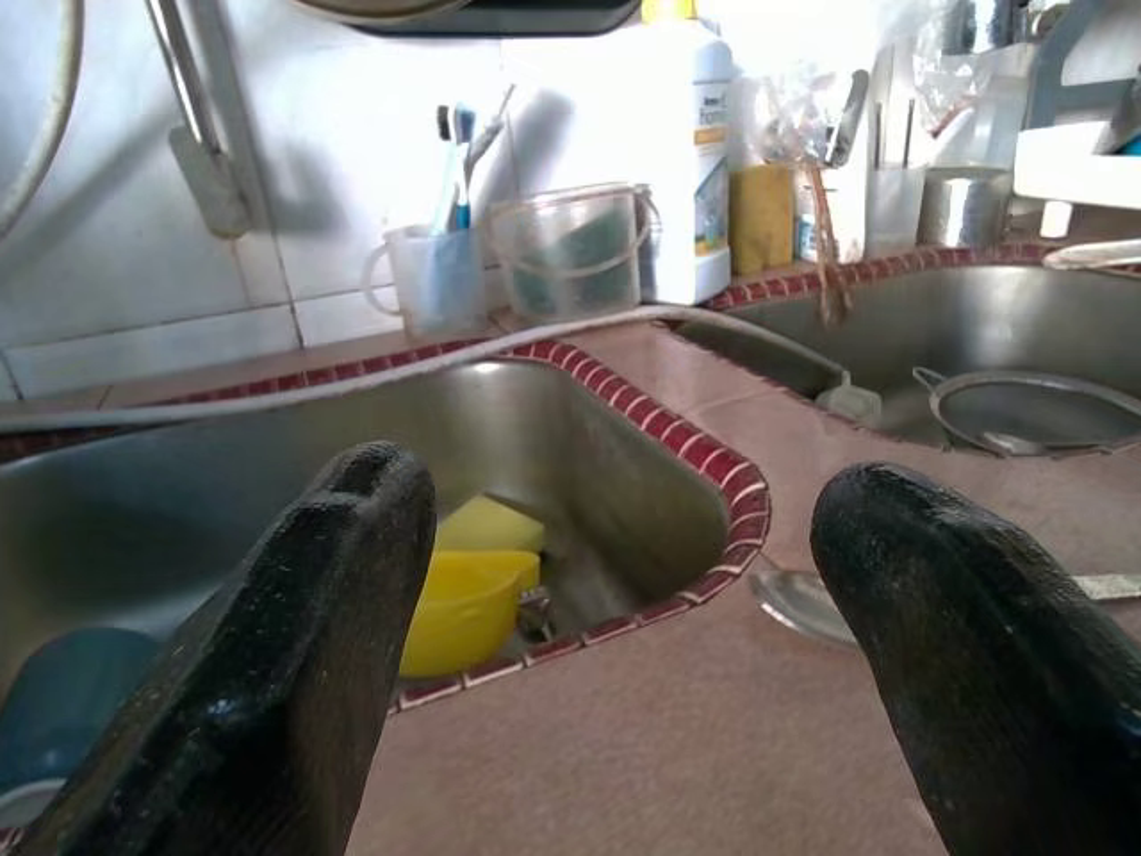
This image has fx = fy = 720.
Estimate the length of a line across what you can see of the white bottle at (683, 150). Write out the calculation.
True size ~ 6.9 cm
Endpoints: (639, 154), (726, 148)
Apparent size = sqrt((726 - 639)**2 + (154 - 148)**2) = 87 px
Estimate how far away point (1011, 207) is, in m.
0.71
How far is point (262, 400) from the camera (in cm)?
47.1
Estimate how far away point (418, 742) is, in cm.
19.7
